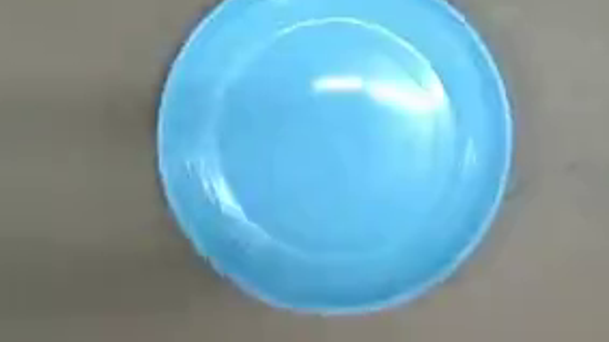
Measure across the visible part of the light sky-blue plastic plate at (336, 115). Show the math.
Real size ≈ 19.9 cm
Edge pixels: (158, 138), (511, 138)
Apparent size = 511 − 158 = 353 px
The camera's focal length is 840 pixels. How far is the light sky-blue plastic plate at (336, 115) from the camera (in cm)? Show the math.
Depth = focal length × real size / apparent size = 840 × 19.9 / 353 = 47.4 cm
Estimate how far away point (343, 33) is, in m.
0.481
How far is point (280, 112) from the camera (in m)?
0.483
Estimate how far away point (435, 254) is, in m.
0.487
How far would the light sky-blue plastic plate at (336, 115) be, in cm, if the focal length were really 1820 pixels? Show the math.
Depth = focal length × real size / apparent size = 1820 × 19.9 / 353 = 102.6 cm
